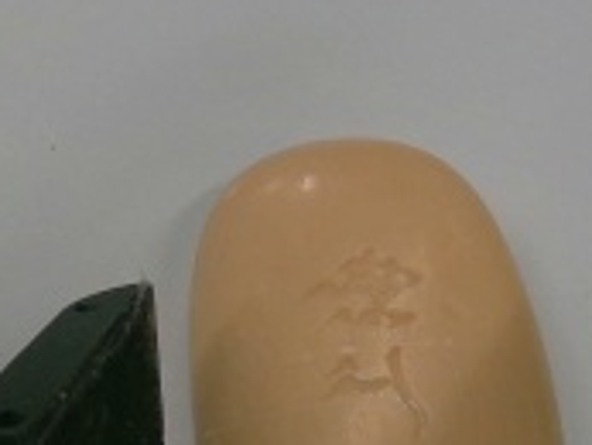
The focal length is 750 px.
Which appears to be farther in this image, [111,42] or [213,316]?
[111,42]

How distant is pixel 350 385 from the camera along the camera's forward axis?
10.9 centimetres

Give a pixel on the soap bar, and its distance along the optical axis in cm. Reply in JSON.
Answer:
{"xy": [381, 409], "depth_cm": 10.7}

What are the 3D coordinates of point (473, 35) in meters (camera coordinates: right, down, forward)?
(0.042, -0.044, 0.179)

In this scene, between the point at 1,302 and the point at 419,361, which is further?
the point at 1,302

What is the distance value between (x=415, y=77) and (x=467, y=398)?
87mm

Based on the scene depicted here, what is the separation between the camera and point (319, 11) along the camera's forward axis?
183mm

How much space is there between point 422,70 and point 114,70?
0.070 meters

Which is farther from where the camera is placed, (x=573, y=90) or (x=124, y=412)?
(x=573, y=90)

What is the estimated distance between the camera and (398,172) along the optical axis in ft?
0.431

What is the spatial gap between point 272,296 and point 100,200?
53mm

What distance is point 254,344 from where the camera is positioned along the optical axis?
0.381 ft

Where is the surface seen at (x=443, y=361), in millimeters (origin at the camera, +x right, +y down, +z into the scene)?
(22, 21, 111)

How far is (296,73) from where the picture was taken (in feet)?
0.568

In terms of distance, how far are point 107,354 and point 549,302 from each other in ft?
0.300

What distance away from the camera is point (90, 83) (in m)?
0.172

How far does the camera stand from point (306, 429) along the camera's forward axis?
107mm

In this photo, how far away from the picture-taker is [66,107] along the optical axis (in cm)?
16.9
